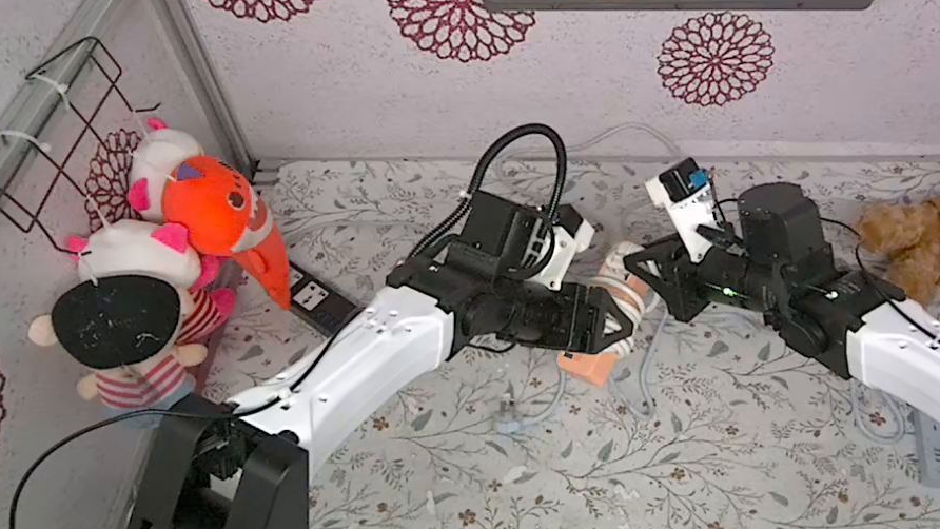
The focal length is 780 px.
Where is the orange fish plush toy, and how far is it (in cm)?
(221, 214), 90.8 cm
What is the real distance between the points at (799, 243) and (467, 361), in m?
0.52
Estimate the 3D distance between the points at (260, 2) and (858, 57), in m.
0.85
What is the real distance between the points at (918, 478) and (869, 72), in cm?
58.5
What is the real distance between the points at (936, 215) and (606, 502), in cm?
57.9
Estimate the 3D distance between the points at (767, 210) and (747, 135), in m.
0.63
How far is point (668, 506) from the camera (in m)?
0.89
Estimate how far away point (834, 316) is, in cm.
61.4
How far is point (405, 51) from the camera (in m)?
1.13
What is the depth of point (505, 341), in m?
0.76
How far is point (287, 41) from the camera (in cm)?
111.1
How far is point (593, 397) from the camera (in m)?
0.98
